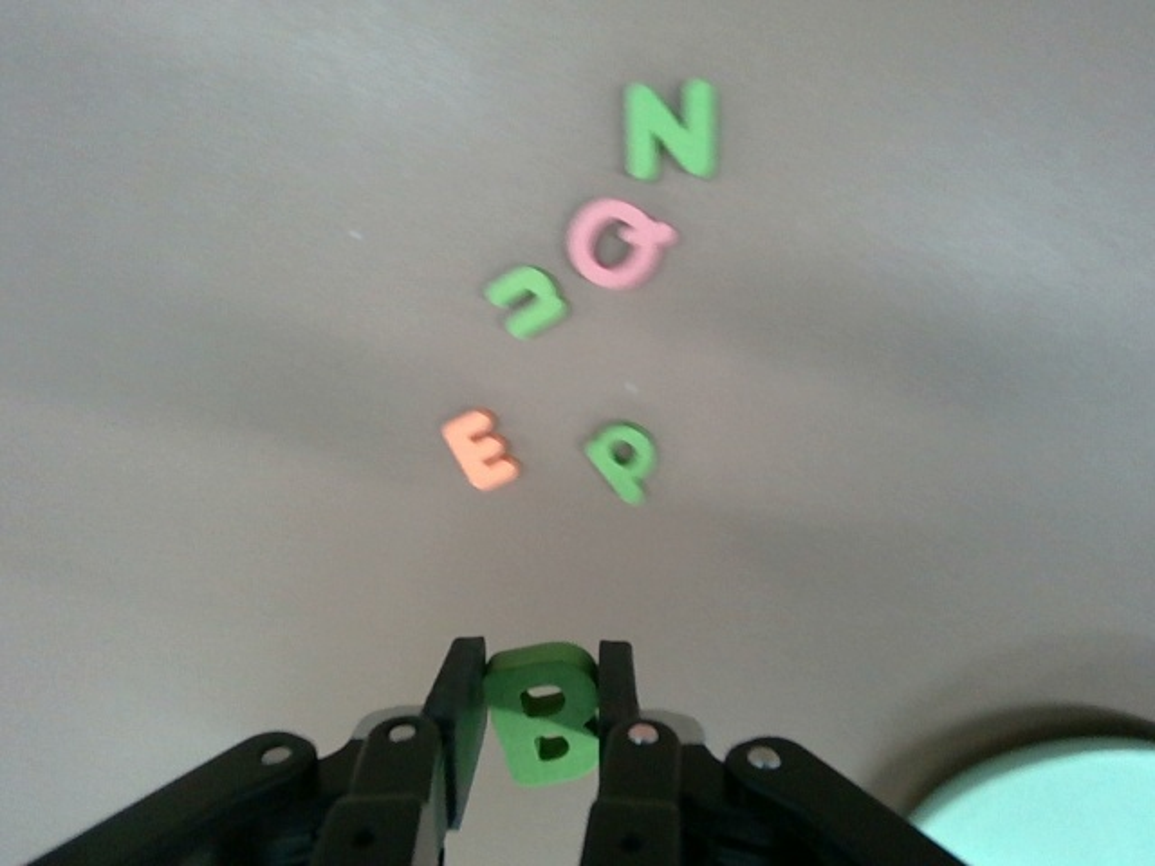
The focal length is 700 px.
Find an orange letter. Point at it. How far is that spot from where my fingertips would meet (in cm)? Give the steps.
Where the fingertips would meet: at (539, 705), depth: about 16.4 cm
Orange letter: at (482, 459), depth: about 29.8 cm
Ahead = object depth - fingertip depth = 29.8 - 16.4 = 13.4 cm
Right of the fingertips: about -3.2 cm
Down from the fingertips: about -5.4 cm
Distance = sqrt(ahead^2 + right^2 + down^2) = sqrt(13.4^2 + (-3.2)^2 + (-5.4)^2) = 14.8 cm
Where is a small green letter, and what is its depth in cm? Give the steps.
Location: (688, 139)
Opposite edges: (625, 129), (715, 129)
Size in pixels = 715 - 625 = 90 px
True size: about 3.2 cm
Depth = focal length * true size / size in pixels = 700 * 3.2 / 90 = 24.9 cm
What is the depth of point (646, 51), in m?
0.25
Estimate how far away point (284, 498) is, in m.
0.32
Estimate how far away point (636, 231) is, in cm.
26.1
